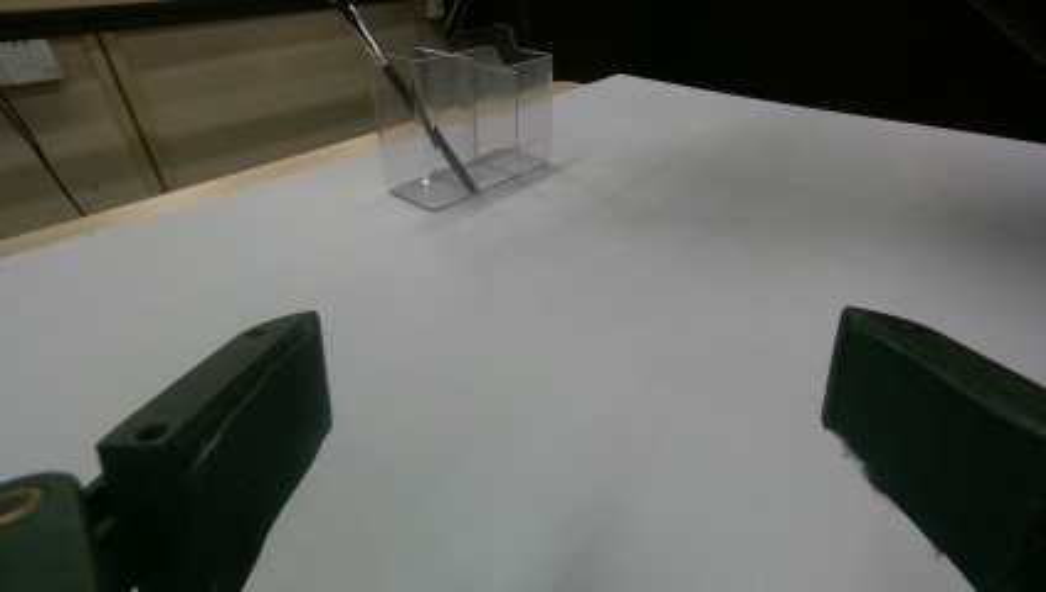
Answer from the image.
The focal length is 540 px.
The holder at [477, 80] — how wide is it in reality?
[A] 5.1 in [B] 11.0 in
[A]
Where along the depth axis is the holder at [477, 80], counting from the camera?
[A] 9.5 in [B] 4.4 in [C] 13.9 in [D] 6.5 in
[C]
